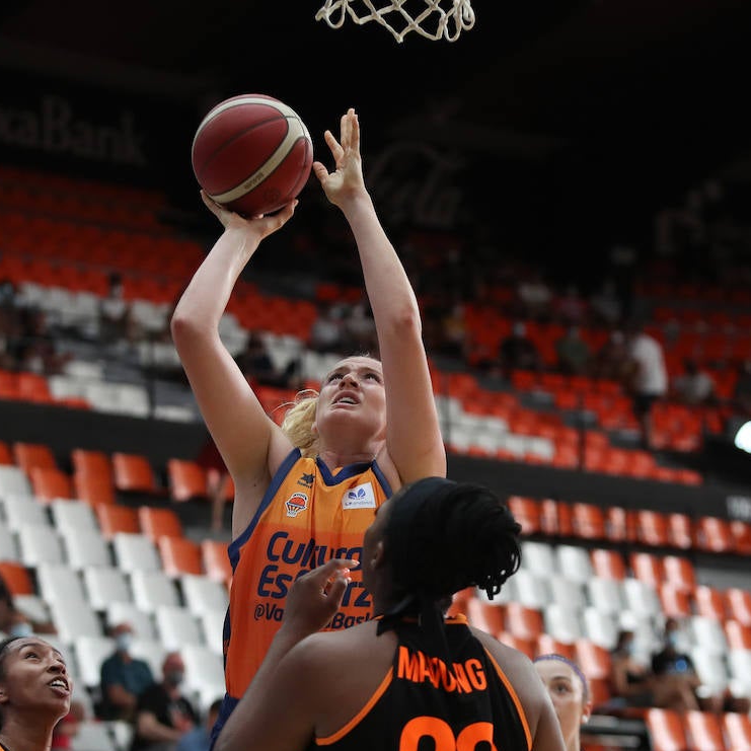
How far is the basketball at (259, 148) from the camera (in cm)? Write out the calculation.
Endpoints: (252, 94), (252, 218)
Actual span ≈ 29.4 cm
Apparent span = 218 − 94 = 124 px
Focal length ≈ 1760 px
Depth = focal length × actual span / apparent span = 1760 × 29.4 / 124 = 417.3 cm
